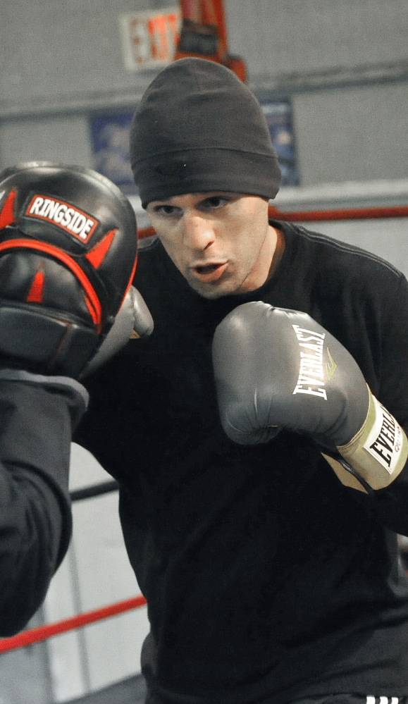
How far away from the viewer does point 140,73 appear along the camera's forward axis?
8.89 m

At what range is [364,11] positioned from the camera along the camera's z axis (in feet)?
29.1

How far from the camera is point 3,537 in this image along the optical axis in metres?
1.07

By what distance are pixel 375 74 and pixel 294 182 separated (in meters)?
0.77

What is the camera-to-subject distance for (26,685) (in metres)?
6.18

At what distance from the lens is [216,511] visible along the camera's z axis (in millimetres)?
1852

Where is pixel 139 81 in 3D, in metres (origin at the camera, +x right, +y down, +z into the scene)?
(-0.37, -1.56, 8.89)

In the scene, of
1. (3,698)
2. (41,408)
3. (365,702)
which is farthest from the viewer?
(3,698)

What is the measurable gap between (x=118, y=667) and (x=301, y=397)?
537 centimetres

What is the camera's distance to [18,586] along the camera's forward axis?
1.11m

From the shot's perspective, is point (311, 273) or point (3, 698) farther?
point (3, 698)

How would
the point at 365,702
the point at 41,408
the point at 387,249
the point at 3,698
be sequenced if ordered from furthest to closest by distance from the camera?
the point at 387,249 > the point at 3,698 > the point at 365,702 > the point at 41,408

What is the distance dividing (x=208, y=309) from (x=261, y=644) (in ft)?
1.35

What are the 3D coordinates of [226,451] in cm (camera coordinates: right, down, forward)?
(3, 12, 187)

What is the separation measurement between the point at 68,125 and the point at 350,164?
5.42 ft

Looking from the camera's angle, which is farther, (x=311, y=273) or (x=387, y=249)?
(x=387, y=249)

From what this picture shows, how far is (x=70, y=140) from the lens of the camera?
8.79 metres

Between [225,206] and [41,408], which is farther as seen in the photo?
[225,206]

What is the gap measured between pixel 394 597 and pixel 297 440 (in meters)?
0.23

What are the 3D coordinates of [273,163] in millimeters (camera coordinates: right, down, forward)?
(84, -230, 1880)

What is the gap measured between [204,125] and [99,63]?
7.23 metres

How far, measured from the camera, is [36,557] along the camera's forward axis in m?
1.12

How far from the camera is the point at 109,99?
8.80 metres
